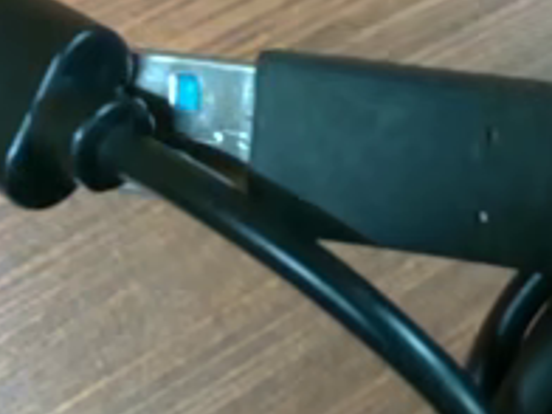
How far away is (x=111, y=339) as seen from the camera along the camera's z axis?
21.6 centimetres

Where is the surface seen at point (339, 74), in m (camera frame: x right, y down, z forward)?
(0.005, -0.010, 0.069)

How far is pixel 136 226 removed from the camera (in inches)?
8.67

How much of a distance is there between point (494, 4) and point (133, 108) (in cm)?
17.9

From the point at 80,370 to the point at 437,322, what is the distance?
0.082 m

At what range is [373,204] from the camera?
0.227ft

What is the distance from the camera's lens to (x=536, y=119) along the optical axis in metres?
0.064

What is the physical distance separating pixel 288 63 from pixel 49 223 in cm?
15.7

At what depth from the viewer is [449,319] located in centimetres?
22.2

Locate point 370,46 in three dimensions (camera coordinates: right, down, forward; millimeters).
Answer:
(24, -40, 231)

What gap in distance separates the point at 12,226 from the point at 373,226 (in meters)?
0.162

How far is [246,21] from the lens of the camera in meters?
0.229

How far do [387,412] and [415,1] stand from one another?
0.339 ft

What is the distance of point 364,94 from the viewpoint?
6.9 cm

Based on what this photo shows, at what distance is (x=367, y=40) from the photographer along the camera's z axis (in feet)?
0.757

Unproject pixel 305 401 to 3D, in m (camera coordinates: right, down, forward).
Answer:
(0.007, 0.046, 0.217)

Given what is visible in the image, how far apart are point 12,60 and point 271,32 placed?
156 mm

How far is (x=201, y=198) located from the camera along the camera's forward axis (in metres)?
0.071
